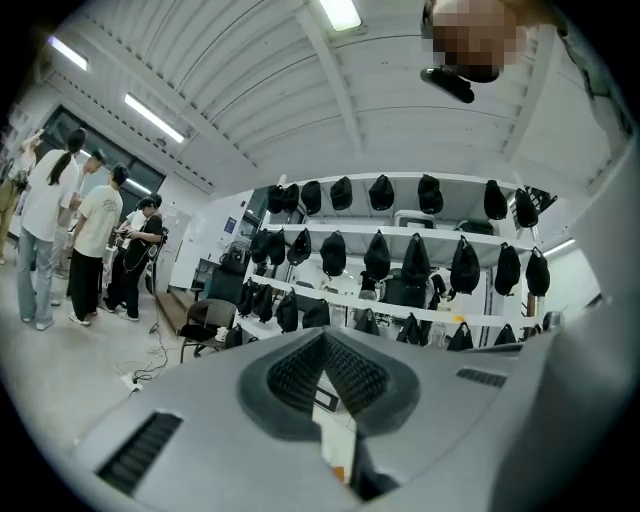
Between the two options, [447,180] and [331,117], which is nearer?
[447,180]

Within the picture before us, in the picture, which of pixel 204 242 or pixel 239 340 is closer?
pixel 239 340

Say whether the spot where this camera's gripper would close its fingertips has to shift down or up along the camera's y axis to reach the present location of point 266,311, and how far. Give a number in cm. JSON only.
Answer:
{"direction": "down", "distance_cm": 30.3}

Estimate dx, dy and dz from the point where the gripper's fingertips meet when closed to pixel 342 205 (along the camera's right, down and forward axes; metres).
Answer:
(0.133, -0.370, 0.821)

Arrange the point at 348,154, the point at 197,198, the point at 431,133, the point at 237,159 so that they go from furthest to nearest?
the point at 197,198 > the point at 237,159 > the point at 348,154 > the point at 431,133

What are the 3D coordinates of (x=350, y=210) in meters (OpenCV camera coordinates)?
(0.302, -0.447, 1.463)

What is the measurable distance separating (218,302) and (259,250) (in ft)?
2.742

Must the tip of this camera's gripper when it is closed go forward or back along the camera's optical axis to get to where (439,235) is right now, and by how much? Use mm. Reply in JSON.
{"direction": "forward", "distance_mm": 557}

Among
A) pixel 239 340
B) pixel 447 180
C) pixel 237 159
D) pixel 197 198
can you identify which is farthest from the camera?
pixel 197 198

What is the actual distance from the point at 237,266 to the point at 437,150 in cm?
301.1

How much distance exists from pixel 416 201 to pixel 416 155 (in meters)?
1.071

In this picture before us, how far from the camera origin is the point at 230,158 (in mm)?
2277

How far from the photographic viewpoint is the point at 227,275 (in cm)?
186.1

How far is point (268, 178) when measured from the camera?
2701 mm

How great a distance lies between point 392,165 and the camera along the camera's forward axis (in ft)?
5.809

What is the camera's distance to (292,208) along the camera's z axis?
1.123 m

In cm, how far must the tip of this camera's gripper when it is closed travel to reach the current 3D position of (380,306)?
67.1

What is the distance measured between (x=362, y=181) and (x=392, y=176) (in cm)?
21.3

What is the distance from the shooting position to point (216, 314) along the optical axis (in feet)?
4.203

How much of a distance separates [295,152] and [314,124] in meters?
0.593

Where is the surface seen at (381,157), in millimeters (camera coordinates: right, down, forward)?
(816, -1305, 1730)

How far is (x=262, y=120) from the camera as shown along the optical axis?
1.518 metres

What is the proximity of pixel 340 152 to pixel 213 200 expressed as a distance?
3475 millimetres

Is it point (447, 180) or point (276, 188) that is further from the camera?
point (276, 188)

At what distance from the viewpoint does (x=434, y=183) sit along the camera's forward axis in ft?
2.198

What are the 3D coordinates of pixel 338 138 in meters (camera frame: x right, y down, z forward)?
(0.234, -1.507, 1.657)

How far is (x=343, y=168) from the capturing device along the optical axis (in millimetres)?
2123
